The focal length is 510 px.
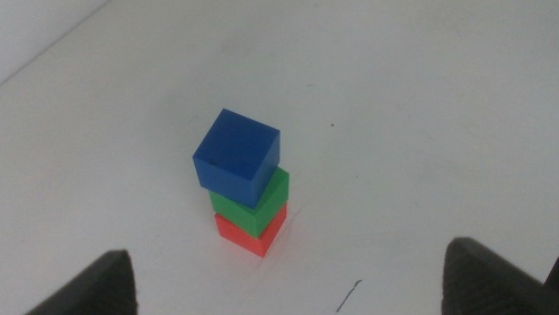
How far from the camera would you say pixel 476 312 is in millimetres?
101

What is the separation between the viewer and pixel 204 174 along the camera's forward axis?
0.404 metres

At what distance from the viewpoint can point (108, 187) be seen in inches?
22.00

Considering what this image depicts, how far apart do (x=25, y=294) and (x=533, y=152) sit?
542 mm

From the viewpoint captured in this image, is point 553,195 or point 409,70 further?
point 409,70

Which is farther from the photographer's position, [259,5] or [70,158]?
[259,5]

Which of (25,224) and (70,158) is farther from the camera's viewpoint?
(70,158)

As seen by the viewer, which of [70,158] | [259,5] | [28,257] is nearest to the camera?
[28,257]

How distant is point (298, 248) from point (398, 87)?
0.235 metres

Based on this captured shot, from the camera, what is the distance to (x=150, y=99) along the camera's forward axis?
0.615m

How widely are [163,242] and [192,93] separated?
7.55 inches

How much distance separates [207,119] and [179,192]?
0.325ft

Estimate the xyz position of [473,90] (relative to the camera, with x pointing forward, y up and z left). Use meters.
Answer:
(0.598, 0.078, -0.227)

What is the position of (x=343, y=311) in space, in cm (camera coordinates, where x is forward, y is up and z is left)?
(47.7, -14.3, -6.0)

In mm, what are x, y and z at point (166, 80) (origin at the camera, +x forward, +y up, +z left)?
(629, 95, 139)

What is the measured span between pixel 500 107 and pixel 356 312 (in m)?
0.290

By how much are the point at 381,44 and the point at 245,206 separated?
33.1 cm

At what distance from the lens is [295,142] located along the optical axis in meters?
0.577

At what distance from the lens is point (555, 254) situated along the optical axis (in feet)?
1.618

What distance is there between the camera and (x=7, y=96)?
2.022 feet

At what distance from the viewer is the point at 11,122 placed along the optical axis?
0.599m

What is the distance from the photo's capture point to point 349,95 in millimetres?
606

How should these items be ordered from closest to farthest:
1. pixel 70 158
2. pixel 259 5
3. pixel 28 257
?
pixel 28 257
pixel 70 158
pixel 259 5
